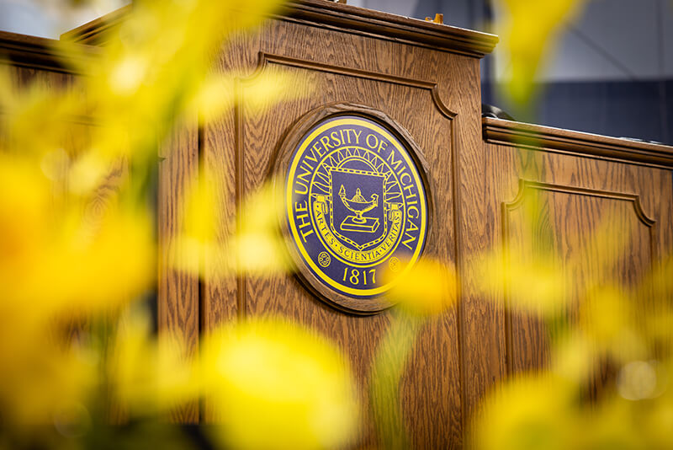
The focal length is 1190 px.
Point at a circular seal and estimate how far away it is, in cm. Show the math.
Location: (355, 206)
Endpoints: (343, 113), (368, 308)
Span in pixels = √((368 − 343)² + (308 − 113)²) = 197 px
Actual span ≈ 40.0 cm
Distance = focal length × actual span / span in pixels = 1190 × 40.0 / 197 = 241.6 cm
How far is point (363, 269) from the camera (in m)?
2.402
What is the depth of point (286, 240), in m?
2.314
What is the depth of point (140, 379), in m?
1.016
